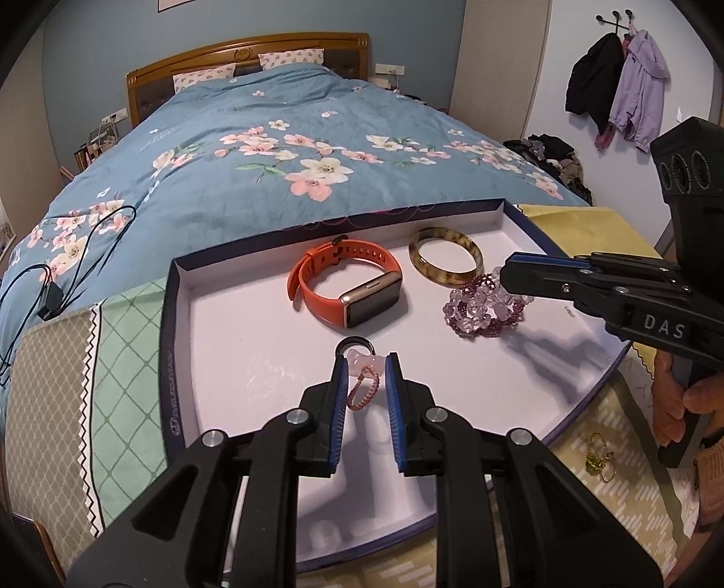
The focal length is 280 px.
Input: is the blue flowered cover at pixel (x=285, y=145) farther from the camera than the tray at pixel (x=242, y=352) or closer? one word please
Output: Farther.
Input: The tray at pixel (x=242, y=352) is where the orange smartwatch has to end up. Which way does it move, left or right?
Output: Left.
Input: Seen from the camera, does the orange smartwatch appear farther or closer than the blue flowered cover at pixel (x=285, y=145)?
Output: Closer.
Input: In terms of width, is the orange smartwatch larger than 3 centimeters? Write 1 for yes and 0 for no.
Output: 1
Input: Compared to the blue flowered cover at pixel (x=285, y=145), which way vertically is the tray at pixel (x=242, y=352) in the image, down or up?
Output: Down.
